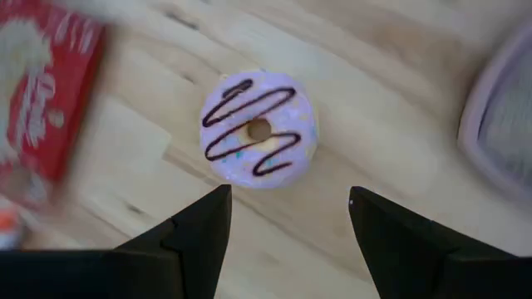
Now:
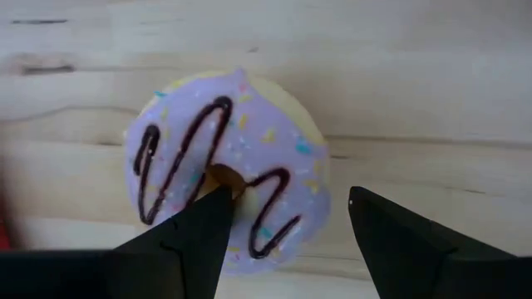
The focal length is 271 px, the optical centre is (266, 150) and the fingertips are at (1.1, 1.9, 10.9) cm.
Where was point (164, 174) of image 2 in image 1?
[231, 109]
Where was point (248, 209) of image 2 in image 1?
[268, 146]
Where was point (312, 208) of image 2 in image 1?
[300, 162]
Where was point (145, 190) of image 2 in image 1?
[214, 113]
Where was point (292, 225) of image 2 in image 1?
[285, 166]
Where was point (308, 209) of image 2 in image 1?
[298, 162]
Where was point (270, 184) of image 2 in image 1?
[288, 139]
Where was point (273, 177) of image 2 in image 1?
[291, 136]
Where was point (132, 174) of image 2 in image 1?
[216, 100]
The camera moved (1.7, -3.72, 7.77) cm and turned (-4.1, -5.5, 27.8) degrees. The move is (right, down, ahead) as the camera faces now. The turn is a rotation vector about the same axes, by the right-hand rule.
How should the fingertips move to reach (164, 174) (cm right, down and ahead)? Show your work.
Match in image 1: (231, 109)
Lens distortion: small
With the camera's turn undone = (231, 109) rotated by (4.1, 5.5, -27.8) degrees = (236, 105)
Shift in x = 236 - 164 = 72 px
Pixels from centre = 236 - 266 = -30 px
Depth = (focal length * move right - pixels from centre * move ahead) / shift = (271 * 1.7 - (-30) * 7.77) / 72 = (460.7 - (-233.1)) / 72 = 693.8 / 72 = 9.6 cm
Right of the camera = (x - centre x) * depth / focal length = (164 - 266) * 9.6 / 271 = -3.6 cm
Down from the camera = (y - centre y) * depth / focal length = (174 - 150) * 9.6 / 271 = 0.9 cm
From the fingertips = (right, down, depth) - fingertips = (-3.6, 0.9, 9.6) - (1.1, 1.9, 10.9) = (-4.7, -1.0, -1.3) cm
If I closed now, would that point be between the fingertips? maybe
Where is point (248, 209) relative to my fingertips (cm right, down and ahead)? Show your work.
Match in image 1: (268, 146)
Lens distortion: small
With the camera's turn undone = (268, 146) rotated by (4.1, 5.5, -27.8) degrees = (286, 121)
Shift in y = 121 - 209 = -88 px
Pixels from centre = 121 - 150 = -29 px
Depth = (focal length * move down - pixels from centre * move ahead) / shift = (271 * (-3.72) - (-29) * 7.77) / (-88) = (-1008.12 - (-225.33)) / (-88) = -782.79 / (-88) = 8.9 cm
Right of the camera = (x - centre x) * depth / focal length = (248 - 266) * 8.9 / 271 = -0.6 cm
Down from the camera = (y - centre y) * depth / focal length = (209 - 150) * 8.9 / 271 = 1.9 cm
From the fingertips = (right, down, depth) - fingertips = (-0.6, 1.9, 8.9) - (1.1, 1.9, 10.9) = (-1.7, 0.0, -2.0) cm
If I closed now, would that point be between the fingertips? yes
